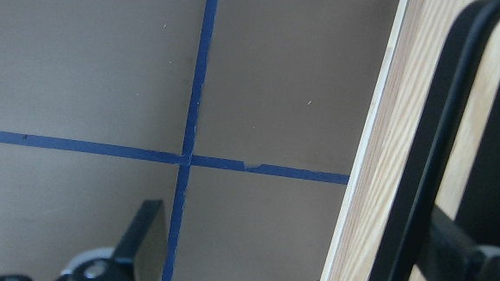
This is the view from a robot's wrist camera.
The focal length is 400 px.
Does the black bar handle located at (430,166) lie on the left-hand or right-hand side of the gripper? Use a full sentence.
In this image, the black bar handle located at (430,166) sits on the gripper's right.

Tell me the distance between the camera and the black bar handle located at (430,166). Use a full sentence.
Relative to the camera, the black bar handle located at (430,166) sits at a depth of 12.3 cm.

